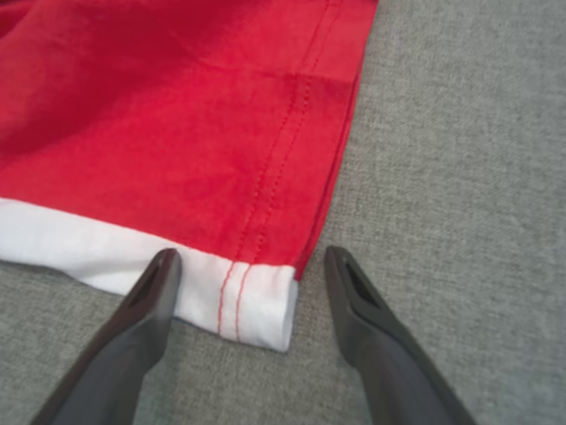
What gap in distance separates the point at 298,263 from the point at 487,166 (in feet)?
0.204

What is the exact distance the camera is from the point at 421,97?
122 mm

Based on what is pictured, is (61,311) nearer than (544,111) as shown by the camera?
Yes

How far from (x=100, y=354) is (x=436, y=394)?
0.059 meters

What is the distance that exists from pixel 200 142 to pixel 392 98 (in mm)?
62

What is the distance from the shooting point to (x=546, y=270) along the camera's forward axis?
0.096 m

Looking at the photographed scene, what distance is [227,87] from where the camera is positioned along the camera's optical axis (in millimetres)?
117

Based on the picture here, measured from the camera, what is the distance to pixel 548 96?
0.402 ft

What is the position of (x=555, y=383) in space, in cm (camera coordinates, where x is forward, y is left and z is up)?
(8.4, -6.0, -3.7)

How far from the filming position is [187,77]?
0.389 ft

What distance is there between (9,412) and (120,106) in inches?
3.56

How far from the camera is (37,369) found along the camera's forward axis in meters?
0.084

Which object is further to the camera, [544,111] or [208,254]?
[544,111]

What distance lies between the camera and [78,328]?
0.287ft

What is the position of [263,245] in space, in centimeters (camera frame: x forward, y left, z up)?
(9.0, 0.5, -0.8)

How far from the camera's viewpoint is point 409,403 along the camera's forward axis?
6.4 centimetres

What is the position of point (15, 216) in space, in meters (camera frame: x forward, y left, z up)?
(0.093, 0.074, -0.001)

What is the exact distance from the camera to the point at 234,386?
0.266 ft

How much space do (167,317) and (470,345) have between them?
2.74 inches

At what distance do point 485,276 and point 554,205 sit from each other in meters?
0.030
